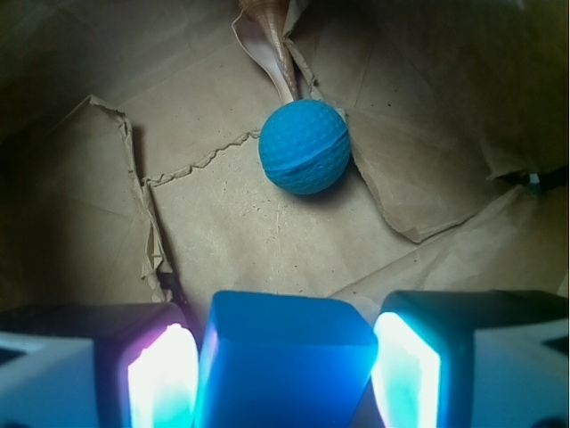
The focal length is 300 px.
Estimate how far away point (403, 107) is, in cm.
14.5
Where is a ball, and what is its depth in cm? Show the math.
Pixel: (304, 138)
Edge pixels: (304, 100), (304, 193)
Size in the image = 193 - 100 = 93 px
Physical size ≈ 3.9 cm
Distance from the camera = focal length * physical size / size in the image = 300 * 3.9 / 93 = 12.6 cm
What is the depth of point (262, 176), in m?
0.150
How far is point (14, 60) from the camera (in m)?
0.139
